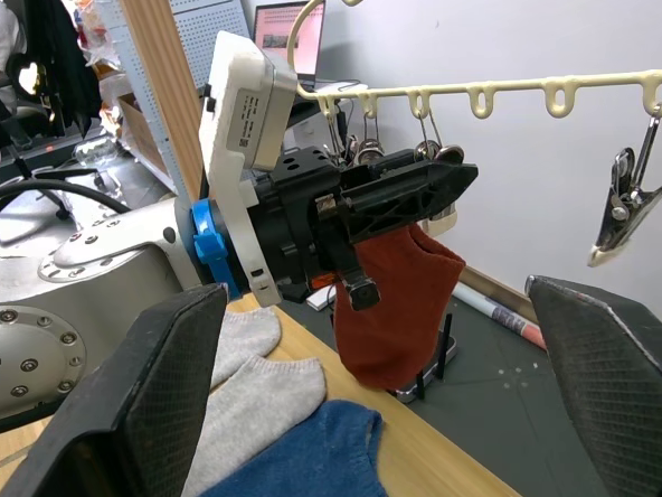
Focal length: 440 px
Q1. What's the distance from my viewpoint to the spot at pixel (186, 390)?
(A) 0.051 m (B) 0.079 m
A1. (B) 0.079 m

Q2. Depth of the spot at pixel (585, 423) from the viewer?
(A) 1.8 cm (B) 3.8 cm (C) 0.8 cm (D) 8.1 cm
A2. (D) 8.1 cm

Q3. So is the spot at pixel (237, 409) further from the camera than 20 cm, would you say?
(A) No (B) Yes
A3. (B) Yes

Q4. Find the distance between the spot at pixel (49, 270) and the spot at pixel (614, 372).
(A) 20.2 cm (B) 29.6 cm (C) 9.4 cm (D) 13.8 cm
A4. (A) 20.2 cm

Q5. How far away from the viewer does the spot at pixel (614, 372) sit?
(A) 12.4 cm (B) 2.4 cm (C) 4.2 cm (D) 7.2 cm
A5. (D) 7.2 cm

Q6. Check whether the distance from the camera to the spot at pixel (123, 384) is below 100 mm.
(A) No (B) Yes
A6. (B) Yes

